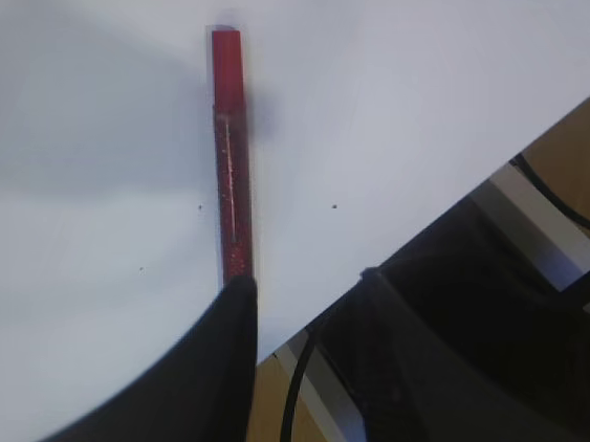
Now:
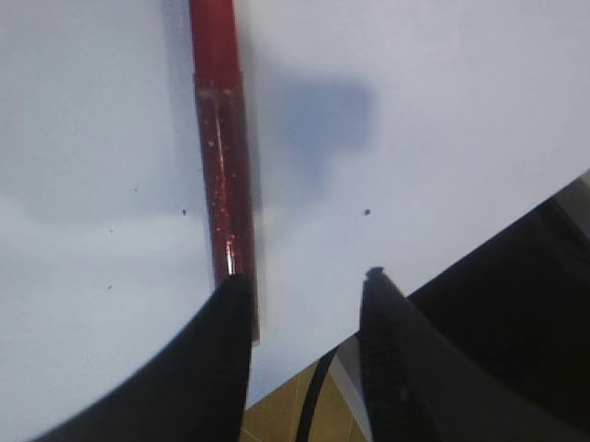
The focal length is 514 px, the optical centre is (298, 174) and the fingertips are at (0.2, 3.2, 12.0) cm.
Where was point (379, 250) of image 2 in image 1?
[346, 237]
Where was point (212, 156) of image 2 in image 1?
[223, 160]
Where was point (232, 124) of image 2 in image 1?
[238, 140]
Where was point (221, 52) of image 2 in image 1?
[233, 90]
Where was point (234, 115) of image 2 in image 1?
[240, 134]
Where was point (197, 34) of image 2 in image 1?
[217, 77]
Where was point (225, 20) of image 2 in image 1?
[236, 69]
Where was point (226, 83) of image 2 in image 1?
[236, 110]
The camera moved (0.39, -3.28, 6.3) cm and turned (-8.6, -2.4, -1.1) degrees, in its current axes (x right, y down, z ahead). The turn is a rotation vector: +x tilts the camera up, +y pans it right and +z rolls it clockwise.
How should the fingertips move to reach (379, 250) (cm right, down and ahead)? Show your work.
Match in image 1: (346, 237)
Lens distortion: small
Corrected for the turn = (346, 237) rotated by (8.6, 2.4, 1.1) degrees = (367, 161)
Shift in y = 161 - 250 = -89 px
Pixels from centre = 161 - 174 = -13 px
Depth = (focal length · move down - pixels from centre · move ahead) / shift = (514 · (-3.28) - (-13) · 6.3) / (-89) = (-1685.92 - (-81.9)) / (-89) = -1604.02 / (-89) = 18.0 cm
Right of the camera = (x - centre x) · depth / focal length = (379 - 298) · 18.0 / 514 = 2.8 cm
Down from the camera = (y - centre y) · depth / focal length = (250 - 174) · 18.0 / 514 = 2.7 cm
Offset = (right, down, depth) - fingertips = (2.8, 2.7, 18.0) - (0.2, 3.2, 12.0) = (2.6, -0.5, 6.0) cm
Between the fingers? no
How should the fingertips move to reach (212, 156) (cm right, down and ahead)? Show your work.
Match in image 1: (223, 160)
Lens distortion: small
Corrected for the turn = (223, 160) rotated by (8.6, 2.4, 1.1) degrees = (245, 81)
Shift in y = 81 - 156 = -75 px
Pixels from centre = 81 - 174 = -93 px
Depth = (focal length · move down - pixels from centre · move ahead) / shift = (514 · (-3.28) - (-93) · 6.3) / (-75) = (-1685.92 - (-585.9)) / (-75) = -1100.02 / (-75) = 14.7 cm
Right of the camera = (x - centre x) · depth / focal length = (212 - 298) · 14.7 / 514 = -2.5 cm
Down from the camera = (y - centre y) · depth / focal length = (156 - 174) · 14.7 / 514 = -0.5 cm
Offset = (right, down, depth) - fingertips = (-2.5, -0.5, 14.7) - (0.2, 3.2, 12.0) = (-2.7, -3.7, 2.7) cm
Between the fingers? no
